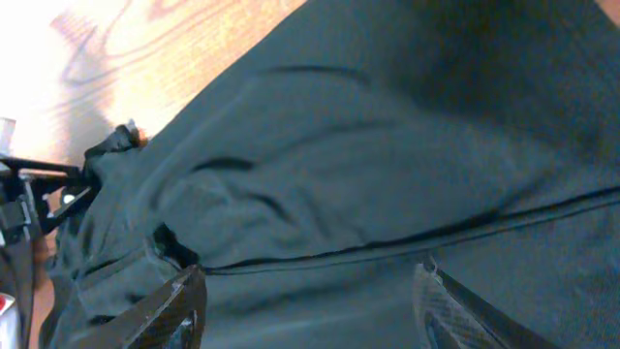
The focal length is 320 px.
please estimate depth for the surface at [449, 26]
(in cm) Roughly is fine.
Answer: 22 cm, roughly.
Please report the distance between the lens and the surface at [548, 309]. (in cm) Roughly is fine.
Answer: 19 cm, roughly.
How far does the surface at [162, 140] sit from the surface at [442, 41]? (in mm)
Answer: Around 288 mm.
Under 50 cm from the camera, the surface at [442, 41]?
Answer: yes
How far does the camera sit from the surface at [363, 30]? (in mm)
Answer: The camera is 245 mm from the surface at [363, 30].
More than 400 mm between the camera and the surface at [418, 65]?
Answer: no
